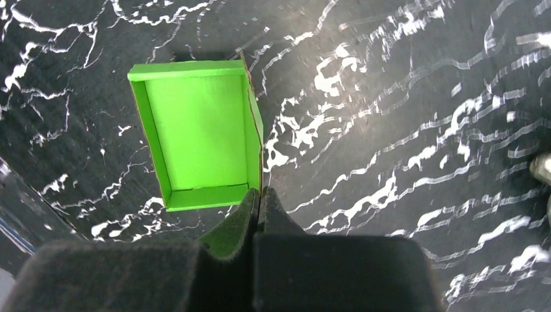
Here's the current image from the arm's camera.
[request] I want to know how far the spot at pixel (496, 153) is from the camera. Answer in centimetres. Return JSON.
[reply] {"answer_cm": 26.8}
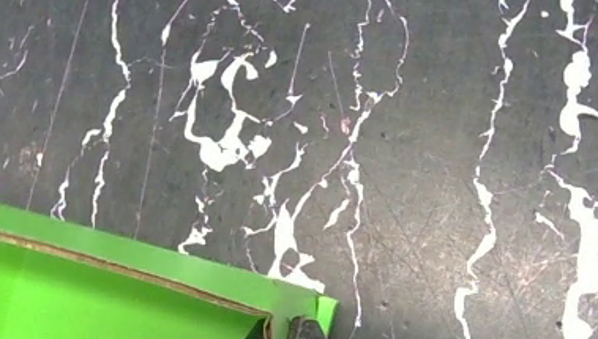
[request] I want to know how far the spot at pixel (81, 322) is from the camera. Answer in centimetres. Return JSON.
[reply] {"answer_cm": 22.7}
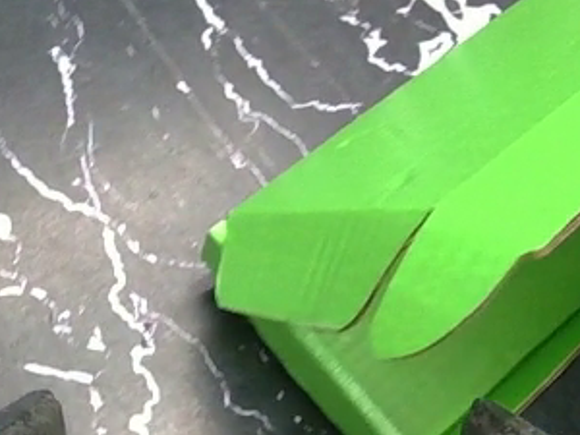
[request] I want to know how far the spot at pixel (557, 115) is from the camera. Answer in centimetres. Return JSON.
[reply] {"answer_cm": 14.0}
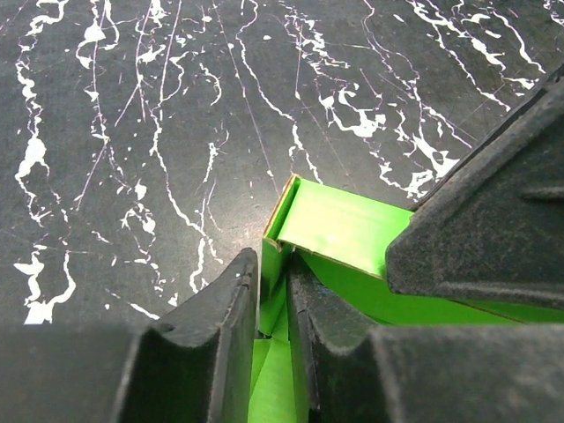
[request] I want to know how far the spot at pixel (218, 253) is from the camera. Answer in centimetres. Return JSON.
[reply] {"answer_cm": 18.4}
